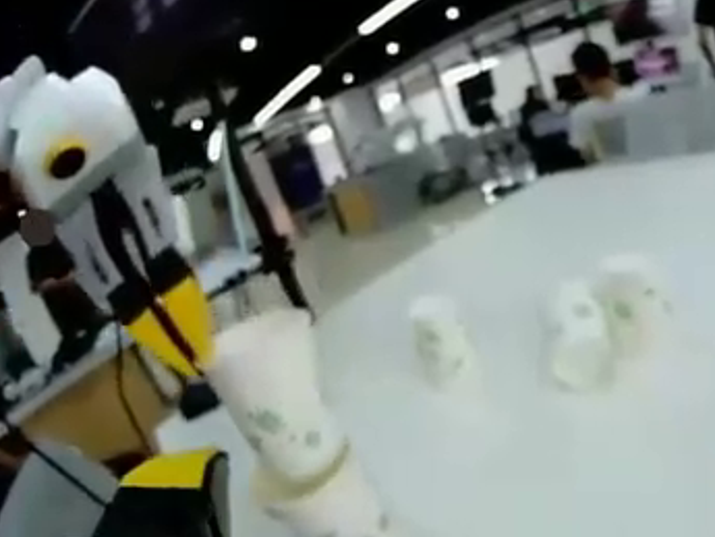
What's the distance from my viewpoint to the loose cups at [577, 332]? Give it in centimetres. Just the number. 31.8
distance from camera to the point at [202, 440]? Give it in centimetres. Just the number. 54.3
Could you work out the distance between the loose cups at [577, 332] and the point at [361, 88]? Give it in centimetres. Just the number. 537.5
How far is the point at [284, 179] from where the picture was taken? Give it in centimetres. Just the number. 540.0
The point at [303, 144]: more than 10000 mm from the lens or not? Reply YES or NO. NO.
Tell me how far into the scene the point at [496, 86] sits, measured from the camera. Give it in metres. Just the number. 4.782
